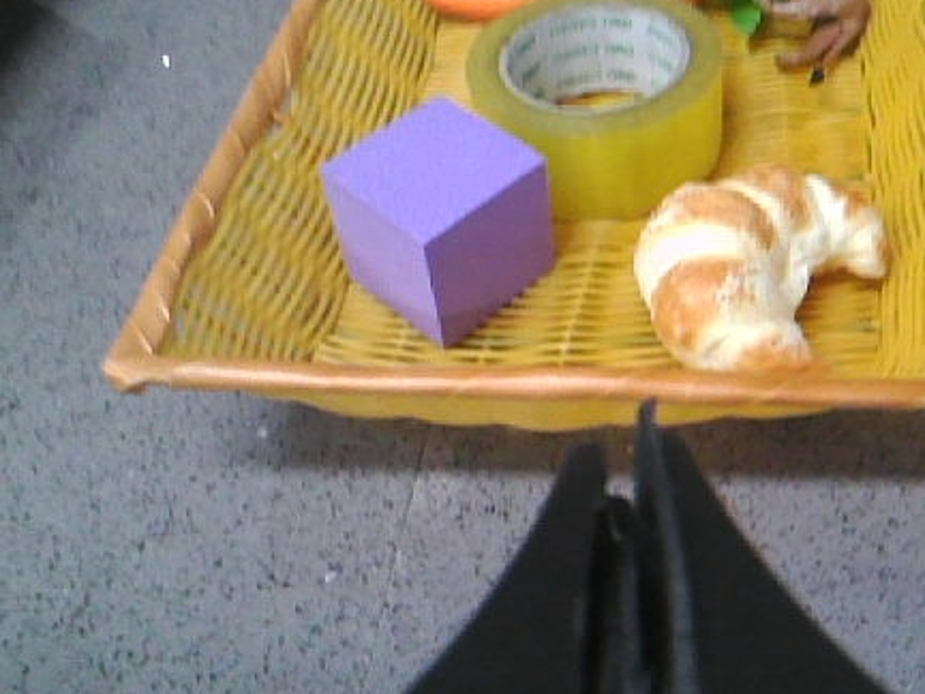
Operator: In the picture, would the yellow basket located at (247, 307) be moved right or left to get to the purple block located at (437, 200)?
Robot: right
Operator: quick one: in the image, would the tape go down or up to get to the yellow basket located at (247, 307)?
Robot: down
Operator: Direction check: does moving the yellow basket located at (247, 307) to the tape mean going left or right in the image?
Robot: right
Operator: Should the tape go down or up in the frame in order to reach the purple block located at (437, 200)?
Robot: down
